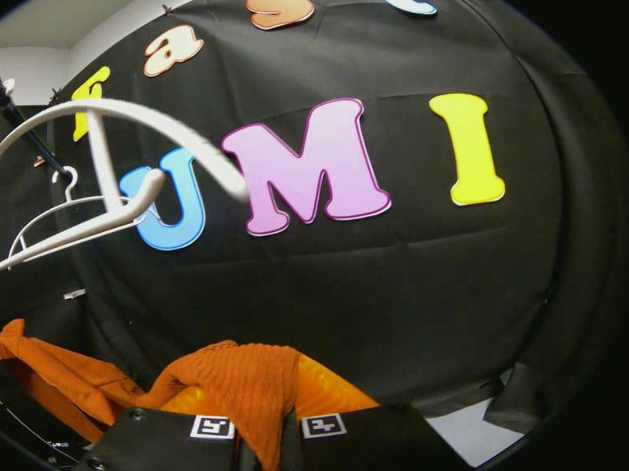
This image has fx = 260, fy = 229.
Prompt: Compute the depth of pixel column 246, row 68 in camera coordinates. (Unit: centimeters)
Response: Pixel column 246, row 68 sits about 49.0 centimeters away.

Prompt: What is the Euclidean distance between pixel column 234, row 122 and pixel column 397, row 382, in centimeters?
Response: approx 94.7 centimeters

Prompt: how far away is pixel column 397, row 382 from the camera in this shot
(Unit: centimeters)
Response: Approximately 64.0 centimeters.

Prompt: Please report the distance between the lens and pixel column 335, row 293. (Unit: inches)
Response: That's 23.3 inches.

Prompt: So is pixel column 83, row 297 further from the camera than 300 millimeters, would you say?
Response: yep

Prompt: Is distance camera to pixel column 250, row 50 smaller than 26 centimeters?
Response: nope

